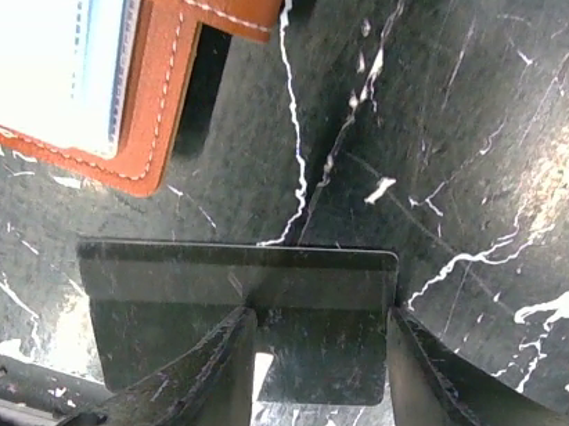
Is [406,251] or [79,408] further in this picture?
[79,408]

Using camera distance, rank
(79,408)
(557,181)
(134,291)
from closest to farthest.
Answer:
(557,181) < (134,291) < (79,408)

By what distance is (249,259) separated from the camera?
5.63 inches

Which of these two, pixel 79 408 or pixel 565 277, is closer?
pixel 565 277

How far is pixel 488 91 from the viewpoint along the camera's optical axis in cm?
12.0

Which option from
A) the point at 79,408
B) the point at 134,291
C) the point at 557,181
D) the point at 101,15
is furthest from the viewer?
the point at 79,408

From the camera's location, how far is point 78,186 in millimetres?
141

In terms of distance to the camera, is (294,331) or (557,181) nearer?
(557,181)

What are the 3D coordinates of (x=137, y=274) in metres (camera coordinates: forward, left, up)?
(0.149, 0.039, -0.017)

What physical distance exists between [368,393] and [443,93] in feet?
0.295

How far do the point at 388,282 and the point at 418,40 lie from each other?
6.1 centimetres

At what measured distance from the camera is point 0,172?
0.463 ft

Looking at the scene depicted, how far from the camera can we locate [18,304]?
15.9cm

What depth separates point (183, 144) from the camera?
0.133m

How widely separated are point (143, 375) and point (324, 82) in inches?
4.03

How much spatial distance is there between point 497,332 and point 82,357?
122mm

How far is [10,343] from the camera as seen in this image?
0.165m

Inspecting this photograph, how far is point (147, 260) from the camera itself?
146 millimetres

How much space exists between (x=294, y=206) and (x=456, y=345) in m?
0.062

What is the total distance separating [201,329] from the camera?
15.5cm

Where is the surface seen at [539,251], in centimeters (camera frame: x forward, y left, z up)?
(13.5, -6.6, -1.0)

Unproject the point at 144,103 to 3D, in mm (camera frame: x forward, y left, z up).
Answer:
(114, 28, 22)
